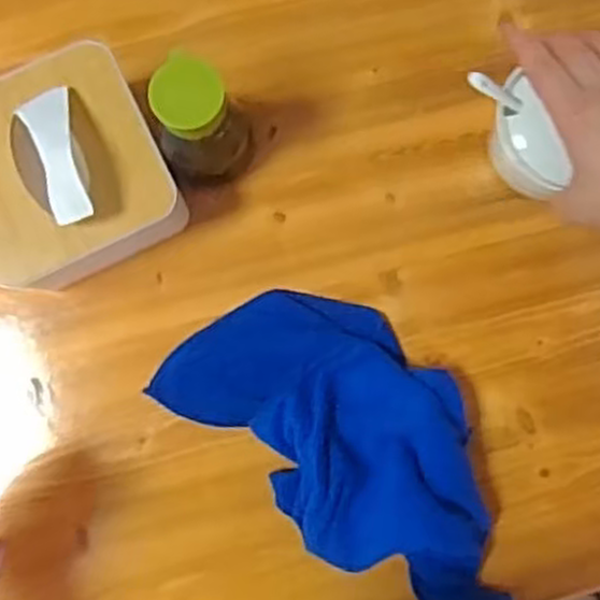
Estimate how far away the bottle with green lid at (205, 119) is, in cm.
54.4
